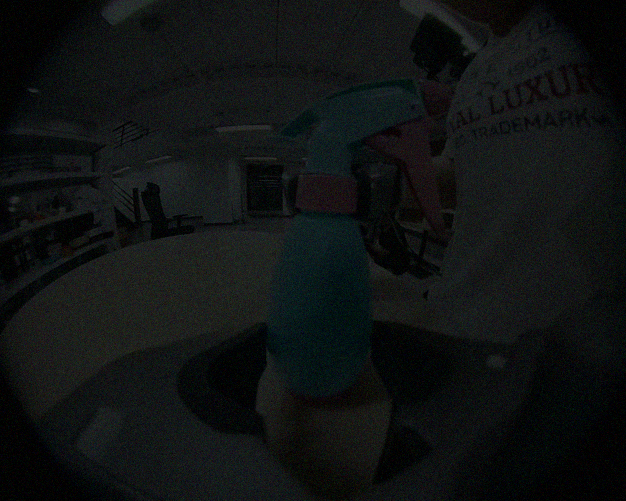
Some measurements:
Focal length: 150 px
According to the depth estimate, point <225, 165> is 4.2 metres from the camera.
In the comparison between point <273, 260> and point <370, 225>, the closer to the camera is point <370, 225>.
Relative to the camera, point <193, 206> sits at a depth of 4.3 metres.
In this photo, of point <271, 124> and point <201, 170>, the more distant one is point <201, 170>.
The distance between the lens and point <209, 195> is 4.4 metres.
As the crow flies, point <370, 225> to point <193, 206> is 6.2 metres.
